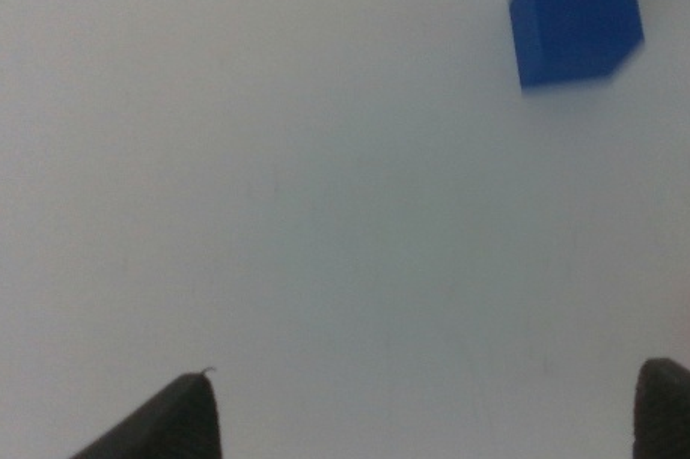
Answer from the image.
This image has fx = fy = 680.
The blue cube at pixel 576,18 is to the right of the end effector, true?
Yes
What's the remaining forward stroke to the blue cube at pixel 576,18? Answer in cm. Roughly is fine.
24cm
